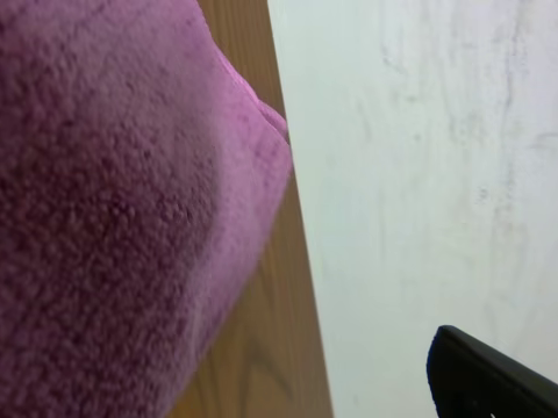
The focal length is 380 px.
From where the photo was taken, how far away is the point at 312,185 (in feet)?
1.081

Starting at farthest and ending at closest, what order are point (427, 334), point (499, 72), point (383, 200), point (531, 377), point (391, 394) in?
point (391, 394) → point (427, 334) → point (383, 200) → point (499, 72) → point (531, 377)

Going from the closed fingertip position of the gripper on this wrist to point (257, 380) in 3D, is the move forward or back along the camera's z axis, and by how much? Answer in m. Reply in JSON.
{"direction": "forward", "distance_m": 0.188}

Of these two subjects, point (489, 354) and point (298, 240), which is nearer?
point (489, 354)

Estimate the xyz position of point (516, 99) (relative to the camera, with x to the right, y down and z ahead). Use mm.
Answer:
(154, -72, 256)

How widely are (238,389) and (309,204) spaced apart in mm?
161

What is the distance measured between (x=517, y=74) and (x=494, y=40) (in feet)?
0.088

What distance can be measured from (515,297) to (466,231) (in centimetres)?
6.8

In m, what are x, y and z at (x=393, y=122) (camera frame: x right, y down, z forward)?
(0.085, -0.065, 0.288)

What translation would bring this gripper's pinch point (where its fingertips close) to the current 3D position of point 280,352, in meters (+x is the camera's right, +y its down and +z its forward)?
(0.009, 0.084, 0.216)

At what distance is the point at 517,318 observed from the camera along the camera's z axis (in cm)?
31.9

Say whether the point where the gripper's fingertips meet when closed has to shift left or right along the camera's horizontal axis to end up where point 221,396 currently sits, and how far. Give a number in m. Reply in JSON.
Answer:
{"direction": "left", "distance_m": 0.030}

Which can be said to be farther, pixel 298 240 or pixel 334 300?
pixel 334 300

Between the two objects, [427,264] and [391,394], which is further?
[391,394]

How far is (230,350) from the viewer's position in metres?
0.250

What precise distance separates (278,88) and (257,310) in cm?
16.3

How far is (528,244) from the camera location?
291 mm

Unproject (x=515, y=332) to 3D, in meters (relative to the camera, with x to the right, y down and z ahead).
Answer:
(0.196, 0.103, 0.325)

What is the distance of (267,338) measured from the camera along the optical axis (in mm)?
292

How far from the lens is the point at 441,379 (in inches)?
3.65

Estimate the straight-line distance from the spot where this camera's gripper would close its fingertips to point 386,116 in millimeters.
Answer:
236

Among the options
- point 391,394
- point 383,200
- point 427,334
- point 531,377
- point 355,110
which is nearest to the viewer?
point 531,377

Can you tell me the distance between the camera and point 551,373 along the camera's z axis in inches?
12.93

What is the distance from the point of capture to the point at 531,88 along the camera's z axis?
250 millimetres

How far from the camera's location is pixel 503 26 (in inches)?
9.51

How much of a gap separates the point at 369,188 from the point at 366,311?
0.420 feet

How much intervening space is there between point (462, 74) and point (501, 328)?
21.1 cm
